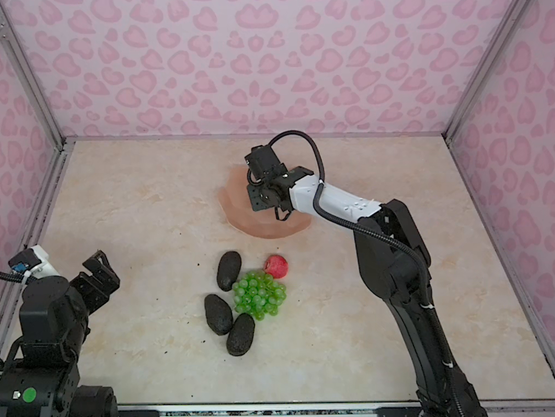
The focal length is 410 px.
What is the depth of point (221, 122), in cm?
123.6
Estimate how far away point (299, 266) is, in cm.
96.0
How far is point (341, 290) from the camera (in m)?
0.929
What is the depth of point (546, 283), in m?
0.915
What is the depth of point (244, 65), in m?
1.085
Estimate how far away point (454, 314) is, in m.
0.887
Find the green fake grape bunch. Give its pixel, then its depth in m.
(256, 294), 0.860 m
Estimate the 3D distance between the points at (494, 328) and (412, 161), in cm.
47.9
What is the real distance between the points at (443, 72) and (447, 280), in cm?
54.7
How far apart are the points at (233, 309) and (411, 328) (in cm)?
36.8
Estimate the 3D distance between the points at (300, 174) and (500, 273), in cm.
57.4
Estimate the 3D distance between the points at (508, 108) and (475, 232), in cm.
32.2
